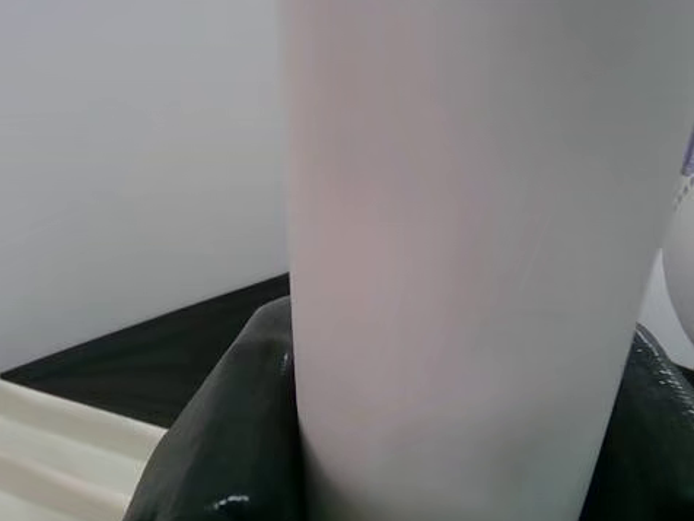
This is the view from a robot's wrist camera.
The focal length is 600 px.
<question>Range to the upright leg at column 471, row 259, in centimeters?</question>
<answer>5.0 cm</answer>
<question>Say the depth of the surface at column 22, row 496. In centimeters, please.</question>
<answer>36.0 cm</answer>
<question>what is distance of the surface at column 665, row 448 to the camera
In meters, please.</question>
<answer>0.056 m</answer>
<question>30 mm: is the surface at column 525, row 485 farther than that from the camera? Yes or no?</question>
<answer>yes</answer>
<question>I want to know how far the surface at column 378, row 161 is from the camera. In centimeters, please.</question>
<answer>5.1 cm</answer>
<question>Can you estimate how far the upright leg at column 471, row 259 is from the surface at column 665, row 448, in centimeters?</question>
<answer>2.9 cm</answer>
